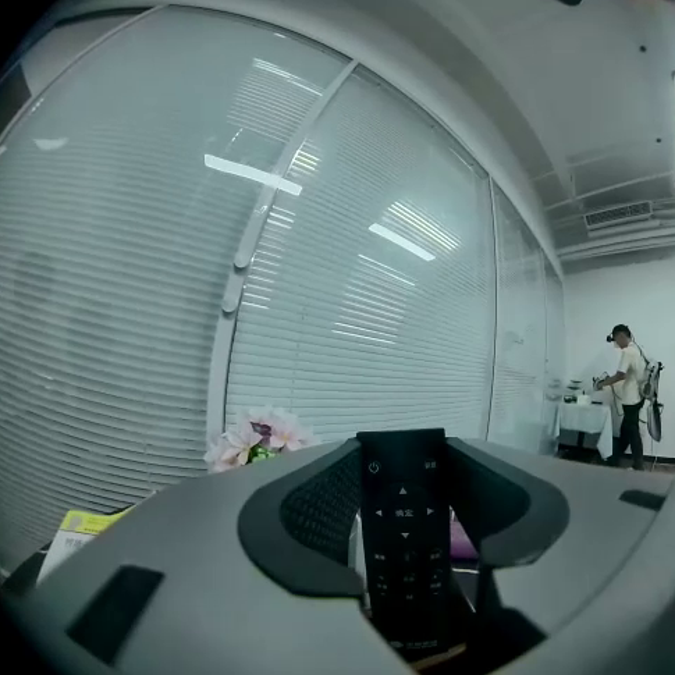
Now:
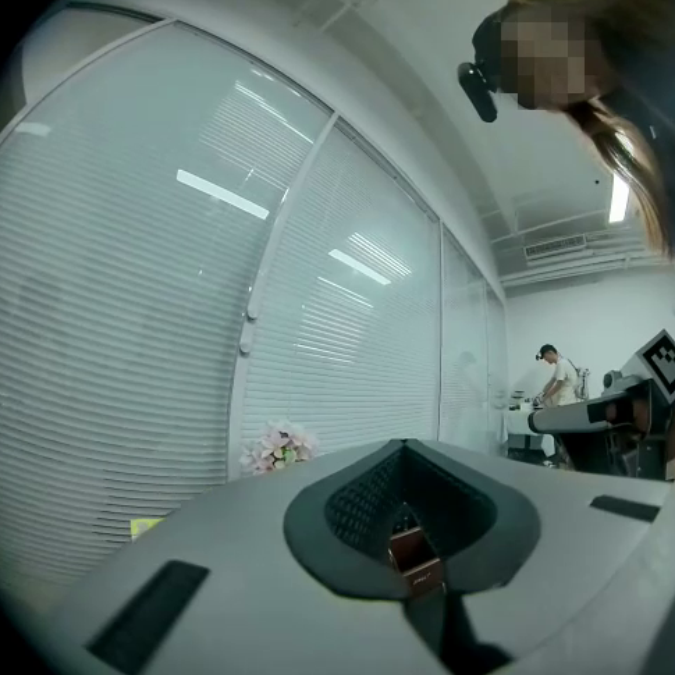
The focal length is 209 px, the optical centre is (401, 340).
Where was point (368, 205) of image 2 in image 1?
[399, 150]
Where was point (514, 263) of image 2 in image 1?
[572, 234]
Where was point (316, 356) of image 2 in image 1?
[331, 326]
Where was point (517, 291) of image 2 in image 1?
[576, 266]
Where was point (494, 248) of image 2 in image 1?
[549, 216]
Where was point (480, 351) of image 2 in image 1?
[538, 332]
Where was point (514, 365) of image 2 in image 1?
[572, 351]
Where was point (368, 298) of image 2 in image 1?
[403, 255]
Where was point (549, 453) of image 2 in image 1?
[606, 453]
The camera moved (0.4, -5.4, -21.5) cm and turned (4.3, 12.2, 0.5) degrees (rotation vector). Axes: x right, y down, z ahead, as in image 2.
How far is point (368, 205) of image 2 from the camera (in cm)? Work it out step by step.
Match in image 1: (399, 150)
Lens distortion: too large to triangulate
Estimated depth ≈ 95.3 cm
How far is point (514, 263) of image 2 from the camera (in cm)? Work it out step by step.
Match in image 1: (572, 234)
Lens distortion: too large to triangulate
Estimated depth ≈ 303.5 cm
